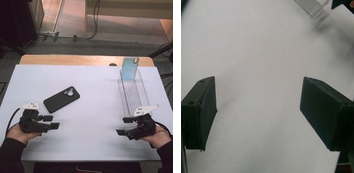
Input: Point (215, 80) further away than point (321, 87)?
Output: yes
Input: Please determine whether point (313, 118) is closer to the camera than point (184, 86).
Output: yes
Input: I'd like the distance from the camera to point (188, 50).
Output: 15.3 centimeters
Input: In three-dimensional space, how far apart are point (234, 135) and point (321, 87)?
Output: 9.0 centimeters
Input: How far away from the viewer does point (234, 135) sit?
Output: 14.3 centimeters
